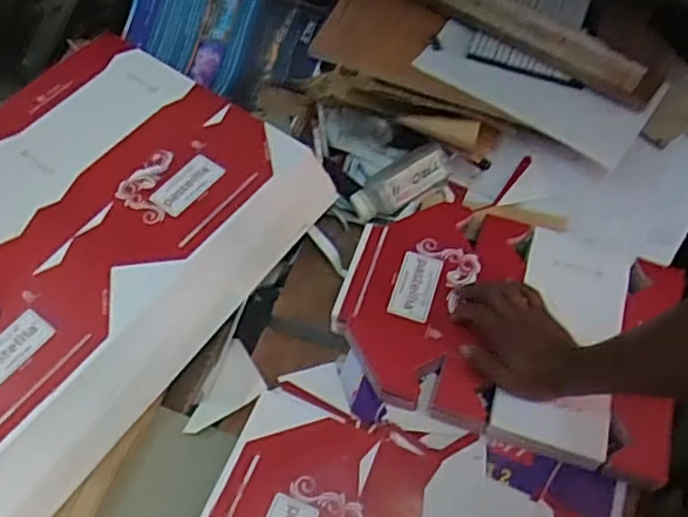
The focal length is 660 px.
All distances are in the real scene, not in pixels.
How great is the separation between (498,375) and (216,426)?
0.323m

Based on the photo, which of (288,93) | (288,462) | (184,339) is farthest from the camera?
(288,93)

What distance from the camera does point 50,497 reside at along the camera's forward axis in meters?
0.688

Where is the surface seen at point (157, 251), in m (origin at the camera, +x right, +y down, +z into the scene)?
(-0.215, -0.008, 0.764)

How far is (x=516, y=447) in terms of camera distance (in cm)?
73.8

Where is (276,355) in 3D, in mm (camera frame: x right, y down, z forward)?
(-81, 116, 787)

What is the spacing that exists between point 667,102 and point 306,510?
2.326ft

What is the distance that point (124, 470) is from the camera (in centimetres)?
71.0

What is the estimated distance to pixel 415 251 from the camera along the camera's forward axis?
32.27 inches

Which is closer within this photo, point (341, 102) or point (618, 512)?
point (618, 512)

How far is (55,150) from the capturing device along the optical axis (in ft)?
2.810

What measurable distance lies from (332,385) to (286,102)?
0.438 metres

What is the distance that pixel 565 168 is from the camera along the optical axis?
891 mm

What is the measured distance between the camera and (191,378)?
0.782 metres

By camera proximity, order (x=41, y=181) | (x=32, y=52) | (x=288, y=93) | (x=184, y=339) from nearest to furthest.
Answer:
(x=184, y=339), (x=41, y=181), (x=288, y=93), (x=32, y=52)

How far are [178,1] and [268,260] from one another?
47.8cm

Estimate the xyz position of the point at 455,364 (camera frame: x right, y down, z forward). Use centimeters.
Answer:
(12.7, 12.1, 75.8)

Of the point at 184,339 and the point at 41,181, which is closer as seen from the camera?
the point at 184,339

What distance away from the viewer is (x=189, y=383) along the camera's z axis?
0.779 metres

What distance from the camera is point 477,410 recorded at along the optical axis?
749 millimetres

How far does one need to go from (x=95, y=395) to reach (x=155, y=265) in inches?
6.08

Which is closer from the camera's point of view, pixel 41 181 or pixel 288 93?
pixel 41 181

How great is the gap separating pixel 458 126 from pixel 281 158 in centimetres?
23.4
